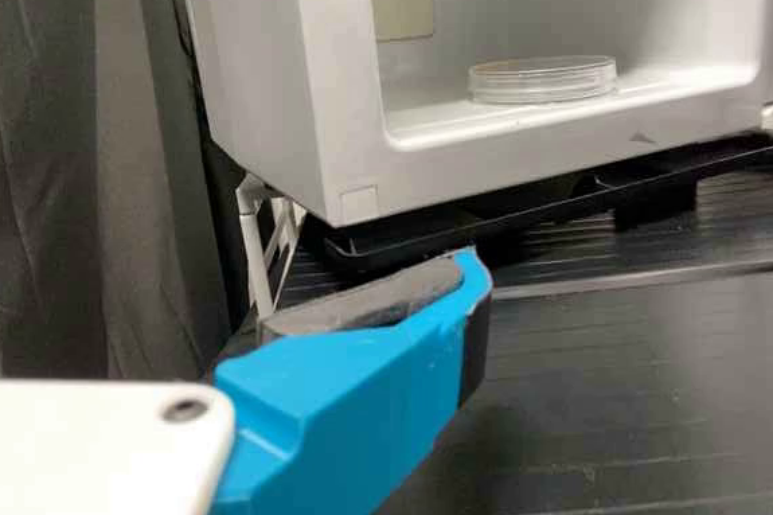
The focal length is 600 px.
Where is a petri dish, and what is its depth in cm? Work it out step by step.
Position in the image: (542, 78)
Edges: (468, 84), (615, 77)
Span in pixels = √((615 - 468)² + (84 - 77)²) = 147 px
Real span ≈ 8.8 cm
Distance from the camera = focal length · real span / span in pixels = 600 · 8.8 / 147 = 35.9 cm
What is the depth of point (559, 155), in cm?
32.3
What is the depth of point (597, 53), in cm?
50.1
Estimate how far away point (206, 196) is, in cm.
88.6
